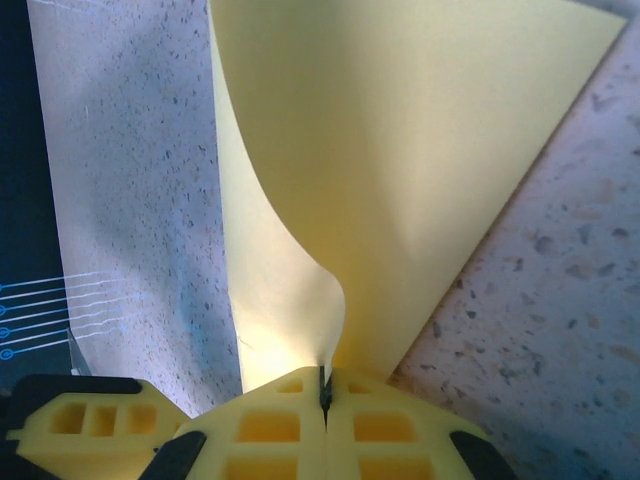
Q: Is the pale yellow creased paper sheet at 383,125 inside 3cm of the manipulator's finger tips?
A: No.
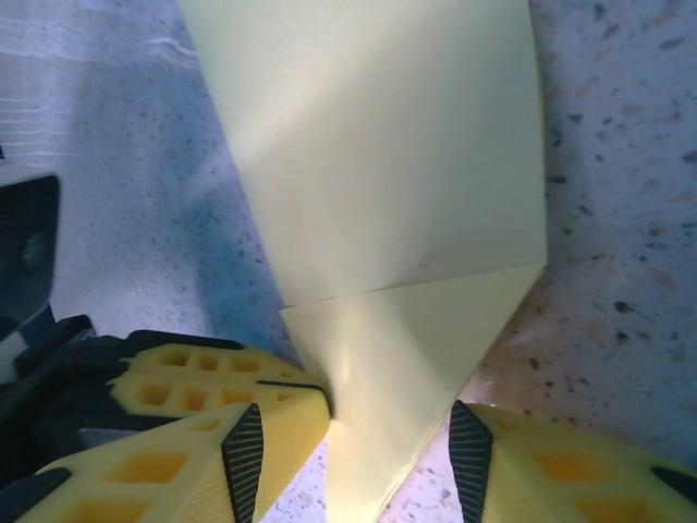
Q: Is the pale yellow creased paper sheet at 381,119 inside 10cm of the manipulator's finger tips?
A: Yes.
